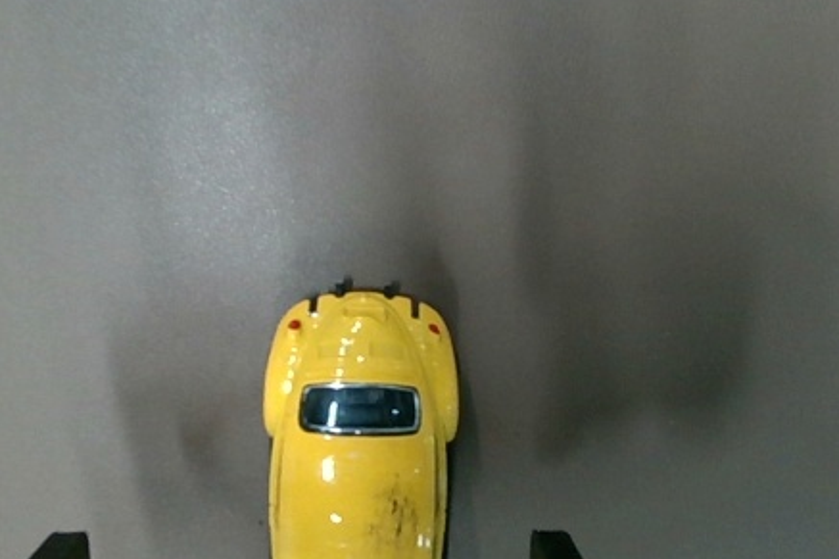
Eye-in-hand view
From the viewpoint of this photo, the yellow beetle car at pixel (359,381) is 0.16 m away.
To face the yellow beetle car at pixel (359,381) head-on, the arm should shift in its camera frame up.
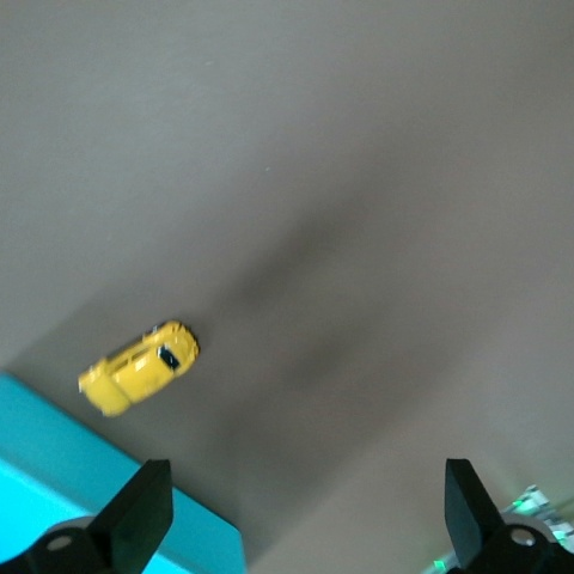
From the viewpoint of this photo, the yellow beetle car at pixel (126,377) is 0.40 m away.
